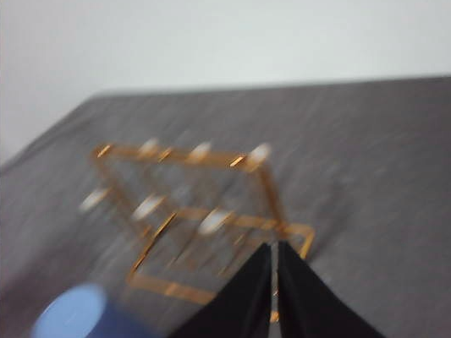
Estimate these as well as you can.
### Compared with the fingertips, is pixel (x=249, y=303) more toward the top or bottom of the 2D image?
bottom

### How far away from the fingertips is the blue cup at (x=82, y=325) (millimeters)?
240

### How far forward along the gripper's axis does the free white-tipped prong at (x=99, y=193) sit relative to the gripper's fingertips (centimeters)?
28.3

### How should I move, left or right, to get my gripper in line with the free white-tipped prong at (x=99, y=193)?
left

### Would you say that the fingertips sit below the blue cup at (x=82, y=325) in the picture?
no

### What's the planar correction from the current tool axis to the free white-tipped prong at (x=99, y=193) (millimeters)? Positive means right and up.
-193, -114

